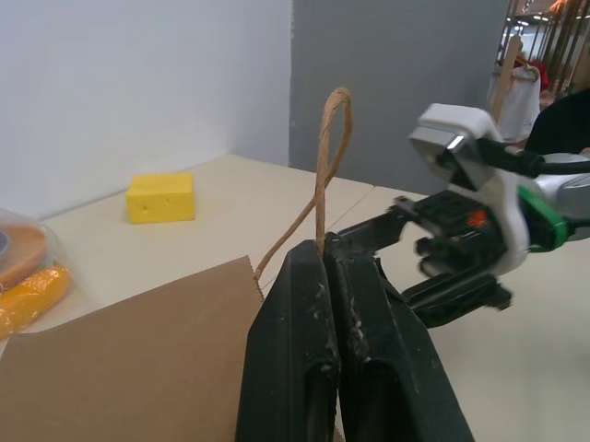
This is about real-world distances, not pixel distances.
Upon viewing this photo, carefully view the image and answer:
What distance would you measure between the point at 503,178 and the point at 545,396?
0.201m

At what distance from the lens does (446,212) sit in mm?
225

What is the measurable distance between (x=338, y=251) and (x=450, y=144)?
137 millimetres

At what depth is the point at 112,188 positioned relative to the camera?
25.72 inches

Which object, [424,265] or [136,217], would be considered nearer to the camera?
[424,265]

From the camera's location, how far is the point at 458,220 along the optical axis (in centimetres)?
21.7

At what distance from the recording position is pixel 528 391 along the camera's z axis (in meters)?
0.292

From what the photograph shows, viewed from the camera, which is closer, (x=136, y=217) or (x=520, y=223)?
(x=520, y=223)

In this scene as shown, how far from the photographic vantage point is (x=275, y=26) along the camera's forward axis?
35.58 inches

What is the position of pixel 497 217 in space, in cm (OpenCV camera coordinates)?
(12.2, -0.4, 21.9)

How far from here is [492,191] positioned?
21.5 cm

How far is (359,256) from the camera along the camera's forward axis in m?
0.078

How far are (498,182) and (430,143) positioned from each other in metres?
0.050

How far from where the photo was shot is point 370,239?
0.241m

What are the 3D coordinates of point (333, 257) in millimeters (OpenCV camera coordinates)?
(8, 7, 79)

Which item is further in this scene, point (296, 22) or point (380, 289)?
point (296, 22)

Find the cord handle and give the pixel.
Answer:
[324,165]

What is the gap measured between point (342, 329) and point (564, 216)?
0.243 metres
